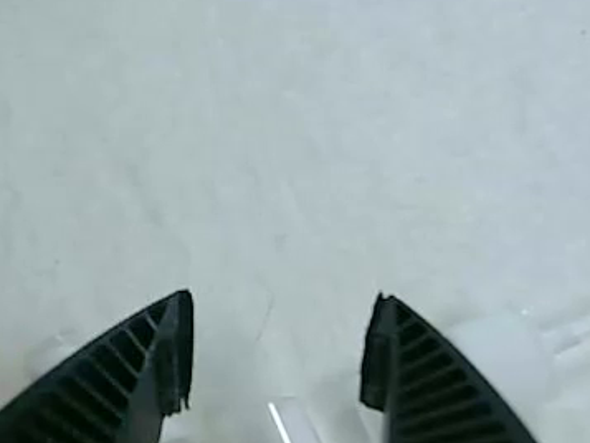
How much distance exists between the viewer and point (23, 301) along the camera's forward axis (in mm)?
208

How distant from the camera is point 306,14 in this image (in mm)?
249

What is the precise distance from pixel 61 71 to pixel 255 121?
7.0 cm

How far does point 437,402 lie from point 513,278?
9.5 centimetres

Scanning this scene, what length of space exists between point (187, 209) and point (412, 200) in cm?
6.4

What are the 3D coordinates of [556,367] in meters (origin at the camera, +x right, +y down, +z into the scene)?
(0.063, 0.036, 0.191)

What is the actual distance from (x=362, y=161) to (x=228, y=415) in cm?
8.3

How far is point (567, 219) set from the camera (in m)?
0.210

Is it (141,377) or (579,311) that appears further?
(579,311)

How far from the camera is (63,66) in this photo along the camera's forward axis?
0.246m

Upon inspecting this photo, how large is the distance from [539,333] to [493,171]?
0.158ft

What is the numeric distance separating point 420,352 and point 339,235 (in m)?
0.088

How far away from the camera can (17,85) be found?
0.801ft

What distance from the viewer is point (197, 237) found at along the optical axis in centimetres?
21.4

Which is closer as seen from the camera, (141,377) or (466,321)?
(141,377)

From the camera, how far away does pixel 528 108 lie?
0.227 meters

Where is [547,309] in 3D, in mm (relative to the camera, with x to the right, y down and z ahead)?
(63, 22, 198)

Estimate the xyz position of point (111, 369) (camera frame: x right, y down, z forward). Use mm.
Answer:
(-29, 23, 116)

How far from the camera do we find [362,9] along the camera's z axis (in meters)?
0.248

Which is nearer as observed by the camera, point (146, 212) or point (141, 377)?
point (141, 377)

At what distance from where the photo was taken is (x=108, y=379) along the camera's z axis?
0.367ft
